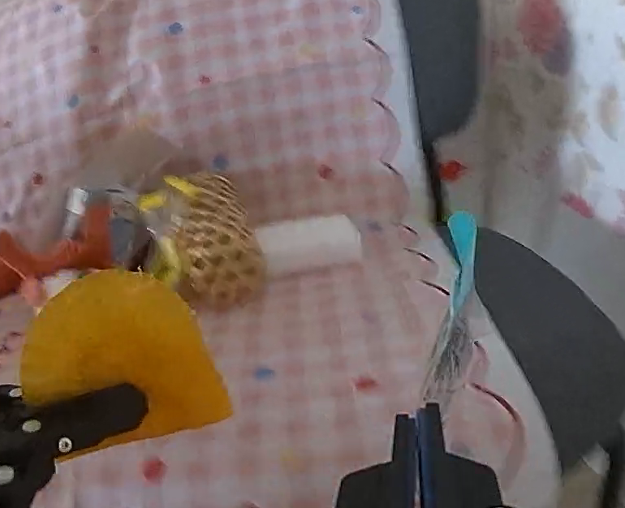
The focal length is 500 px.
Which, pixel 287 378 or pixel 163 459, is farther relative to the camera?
pixel 287 378

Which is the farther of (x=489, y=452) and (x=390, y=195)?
(x=390, y=195)

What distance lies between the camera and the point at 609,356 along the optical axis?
30.0 cm

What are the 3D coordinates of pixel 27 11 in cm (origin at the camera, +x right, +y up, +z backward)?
(-35.5, 29.3, -48.0)

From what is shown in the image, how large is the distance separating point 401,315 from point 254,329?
4.62 inches

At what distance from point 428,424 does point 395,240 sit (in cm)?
41.8

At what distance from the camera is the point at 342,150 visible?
544 millimetres

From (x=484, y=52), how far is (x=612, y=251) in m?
0.426

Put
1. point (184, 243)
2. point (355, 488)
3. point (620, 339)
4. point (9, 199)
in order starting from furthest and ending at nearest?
point (9, 199)
point (184, 243)
point (620, 339)
point (355, 488)

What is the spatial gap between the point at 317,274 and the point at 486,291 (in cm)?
15.9

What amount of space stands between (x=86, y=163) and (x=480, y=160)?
26.18 inches

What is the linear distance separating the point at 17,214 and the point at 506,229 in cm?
77.9

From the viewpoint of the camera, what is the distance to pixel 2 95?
1.618 ft

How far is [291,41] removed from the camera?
20.01 inches

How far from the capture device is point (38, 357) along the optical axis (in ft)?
0.498

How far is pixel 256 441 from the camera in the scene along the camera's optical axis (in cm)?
28.6

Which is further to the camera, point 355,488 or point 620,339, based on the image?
point 620,339

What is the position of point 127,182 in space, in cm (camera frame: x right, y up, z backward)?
(-21.1, 8.2, -53.7)

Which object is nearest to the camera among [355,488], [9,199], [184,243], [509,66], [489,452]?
[355,488]

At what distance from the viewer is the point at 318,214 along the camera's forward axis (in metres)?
0.563

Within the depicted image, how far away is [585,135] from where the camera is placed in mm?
602

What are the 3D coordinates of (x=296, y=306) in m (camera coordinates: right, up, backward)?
(-0.014, -0.044, -0.422)

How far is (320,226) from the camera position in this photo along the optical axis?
508 mm
